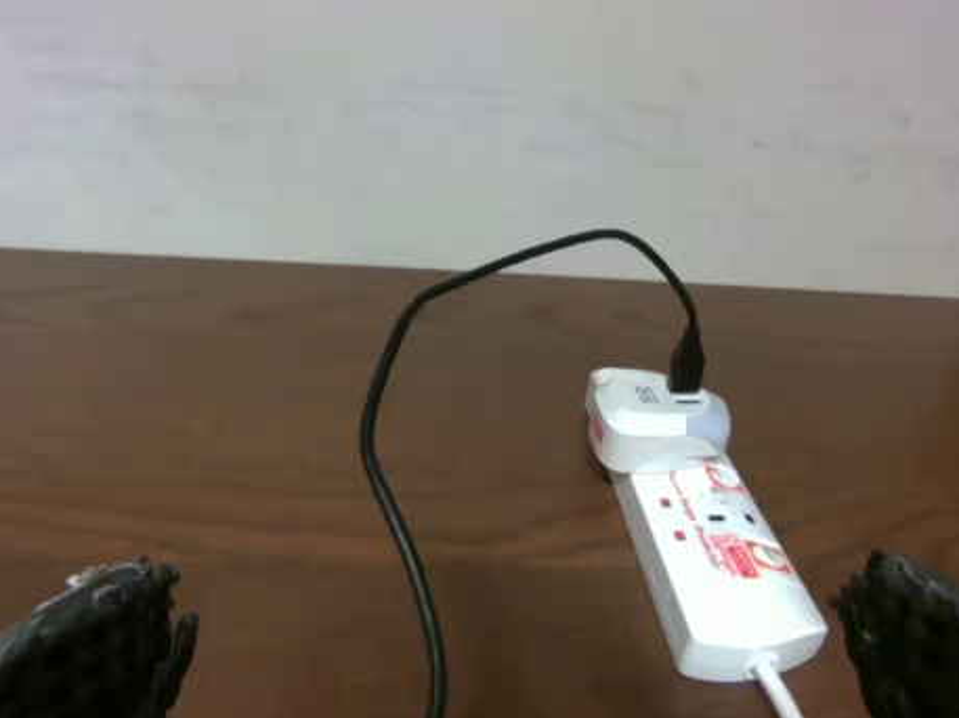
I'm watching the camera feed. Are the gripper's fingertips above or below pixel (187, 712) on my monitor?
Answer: Above.
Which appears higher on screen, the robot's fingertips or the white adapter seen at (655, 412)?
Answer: The white adapter seen at (655, 412).
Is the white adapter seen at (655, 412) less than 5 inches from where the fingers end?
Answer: No.
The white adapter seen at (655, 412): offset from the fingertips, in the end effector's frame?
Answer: 3.1 inches right, then 3.4 inches down, then 9.1 inches forward.
